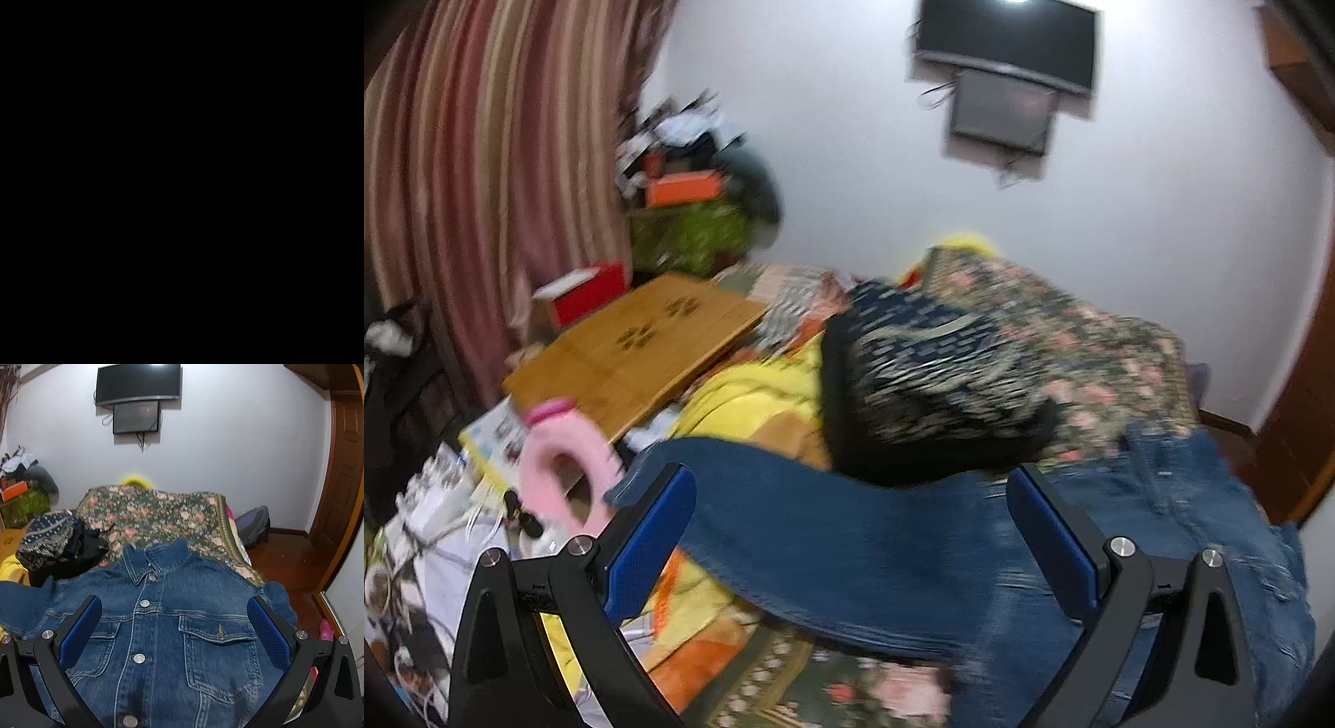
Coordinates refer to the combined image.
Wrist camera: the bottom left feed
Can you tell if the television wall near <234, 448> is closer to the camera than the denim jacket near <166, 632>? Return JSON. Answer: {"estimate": false}
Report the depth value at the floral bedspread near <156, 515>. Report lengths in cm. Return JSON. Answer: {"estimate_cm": 75.3}
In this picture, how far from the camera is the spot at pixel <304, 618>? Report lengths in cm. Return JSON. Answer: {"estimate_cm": 89.4}
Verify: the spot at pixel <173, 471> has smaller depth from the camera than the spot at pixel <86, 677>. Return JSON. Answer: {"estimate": false}
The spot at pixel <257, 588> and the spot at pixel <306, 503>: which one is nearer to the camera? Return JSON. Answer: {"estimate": "spot at pixel <257, 588>"}
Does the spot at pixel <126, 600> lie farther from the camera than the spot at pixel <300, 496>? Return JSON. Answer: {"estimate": false}
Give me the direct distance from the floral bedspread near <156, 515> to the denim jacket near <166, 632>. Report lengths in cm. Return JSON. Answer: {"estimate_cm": 59.3}
